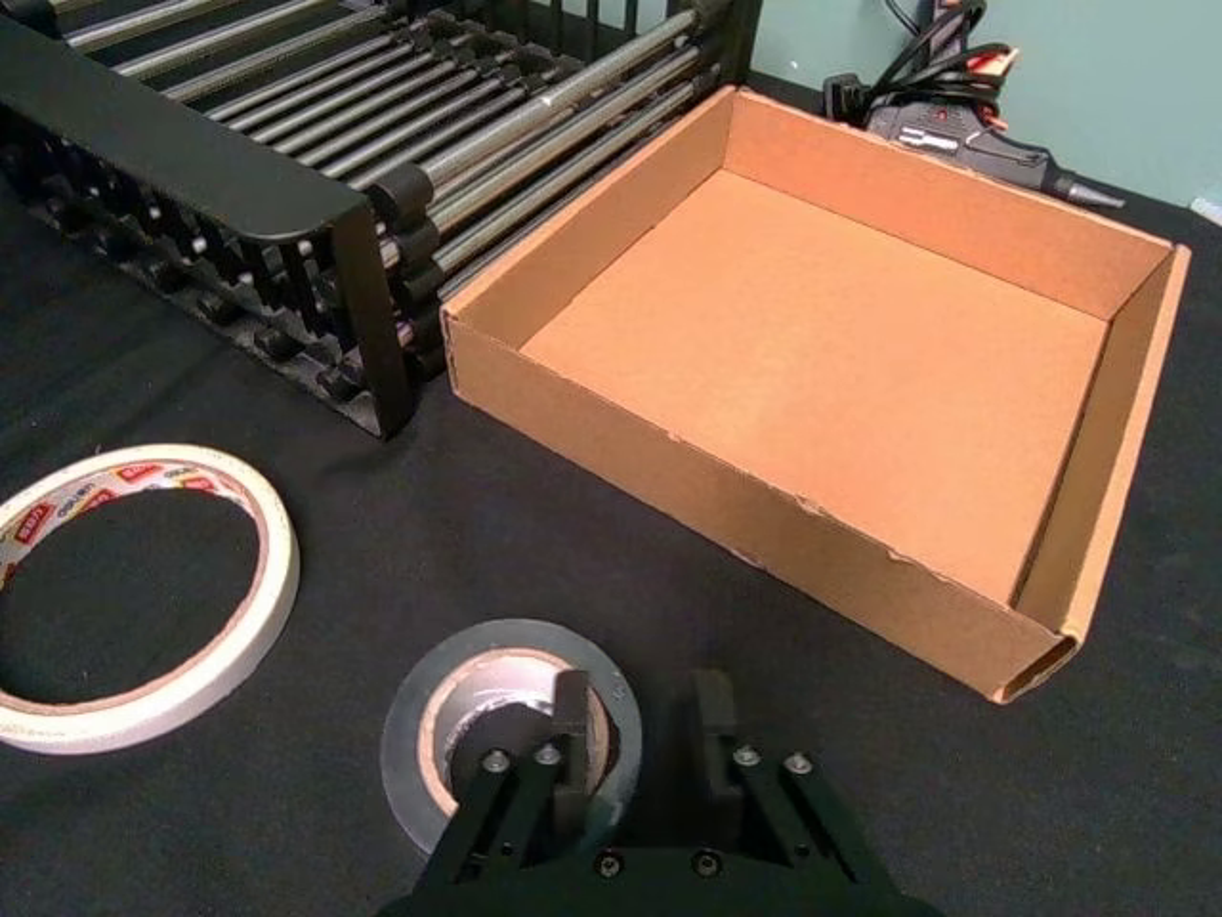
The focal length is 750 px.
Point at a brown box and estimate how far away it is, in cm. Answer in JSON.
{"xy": [871, 362], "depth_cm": 29.1}
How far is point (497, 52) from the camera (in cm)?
41.6
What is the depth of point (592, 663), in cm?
19.5
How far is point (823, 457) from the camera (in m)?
0.260
